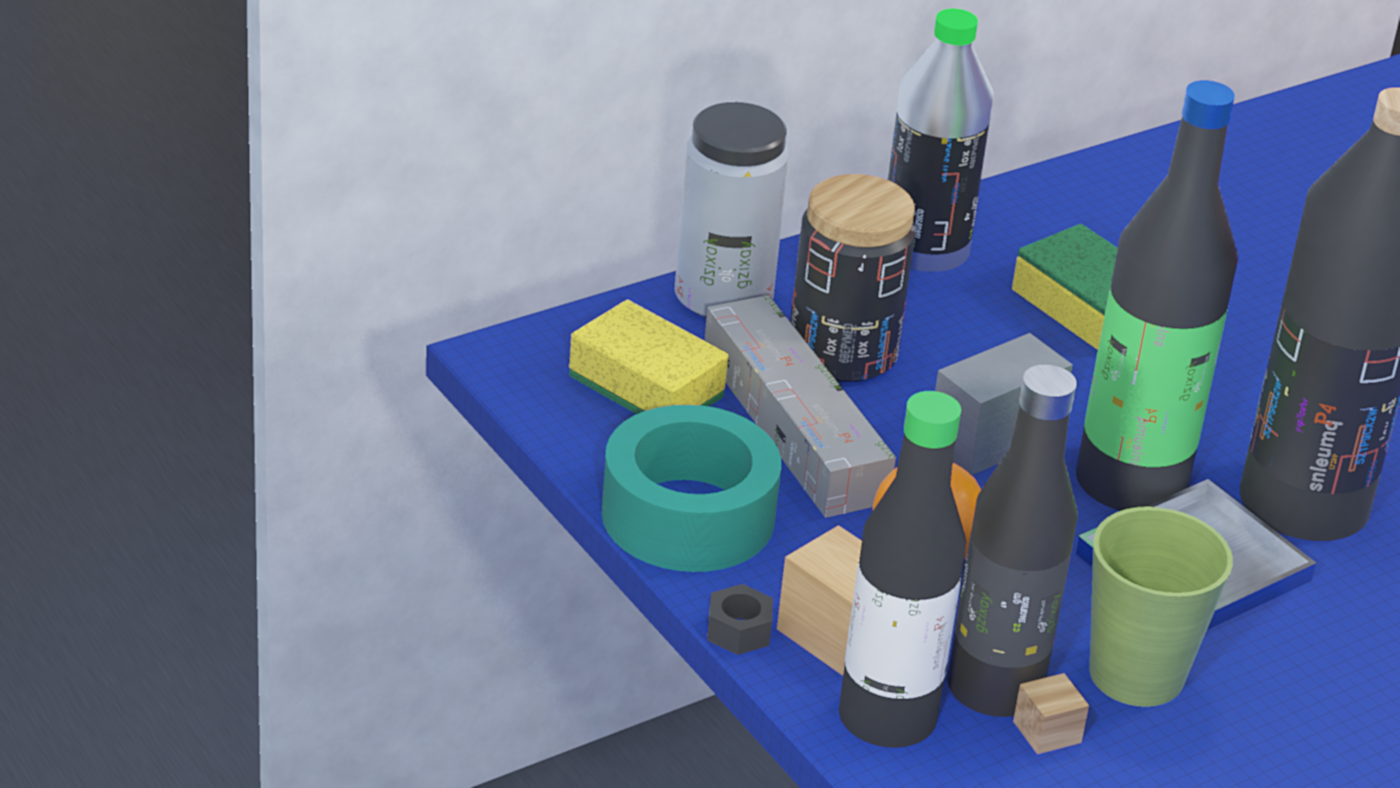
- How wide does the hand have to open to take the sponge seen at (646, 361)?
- That'd be about 0.2 feet.
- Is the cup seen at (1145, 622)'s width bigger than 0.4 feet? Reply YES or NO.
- NO.
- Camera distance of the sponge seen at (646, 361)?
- The camera is 6.6 feet from the sponge seen at (646, 361).
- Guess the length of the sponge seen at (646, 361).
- I'd guess 0.3 feet.
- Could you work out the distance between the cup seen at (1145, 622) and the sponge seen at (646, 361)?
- Just about 1.4 feet.
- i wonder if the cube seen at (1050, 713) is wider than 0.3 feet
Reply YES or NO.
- NO.
